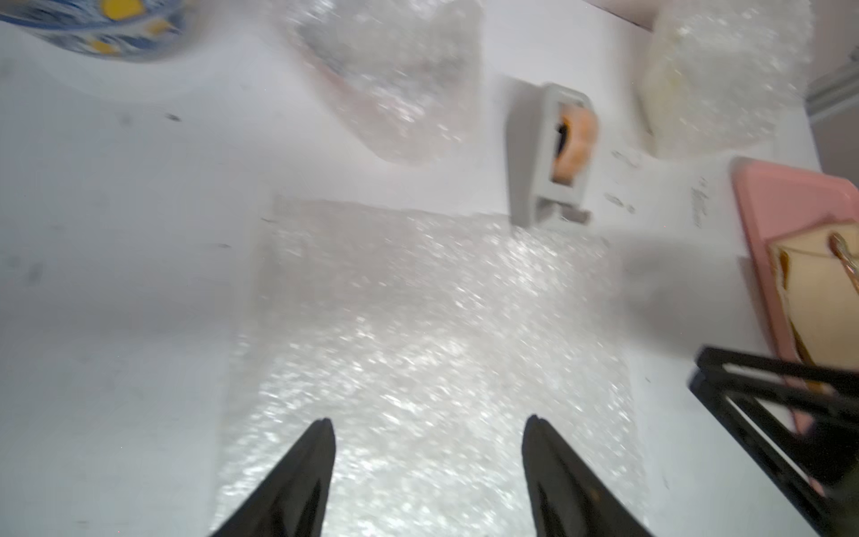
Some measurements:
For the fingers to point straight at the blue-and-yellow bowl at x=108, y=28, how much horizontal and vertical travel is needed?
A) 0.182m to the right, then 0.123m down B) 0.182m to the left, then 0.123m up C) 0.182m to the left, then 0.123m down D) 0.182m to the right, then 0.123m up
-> B
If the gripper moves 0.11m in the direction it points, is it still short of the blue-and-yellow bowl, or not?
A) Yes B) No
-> A
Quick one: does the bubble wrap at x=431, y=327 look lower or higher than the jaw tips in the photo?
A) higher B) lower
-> A
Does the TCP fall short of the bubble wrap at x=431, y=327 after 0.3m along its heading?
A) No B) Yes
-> A
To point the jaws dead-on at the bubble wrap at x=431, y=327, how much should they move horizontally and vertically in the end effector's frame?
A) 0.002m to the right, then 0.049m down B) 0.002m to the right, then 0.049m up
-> A
